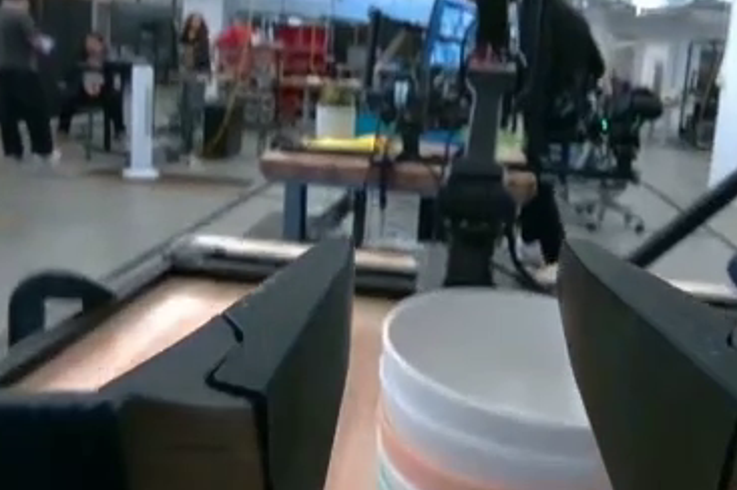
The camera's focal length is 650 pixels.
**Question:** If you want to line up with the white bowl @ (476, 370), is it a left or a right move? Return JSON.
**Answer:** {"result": "right"}

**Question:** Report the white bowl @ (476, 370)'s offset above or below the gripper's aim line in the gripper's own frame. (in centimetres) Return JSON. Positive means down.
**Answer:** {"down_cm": 19.1}

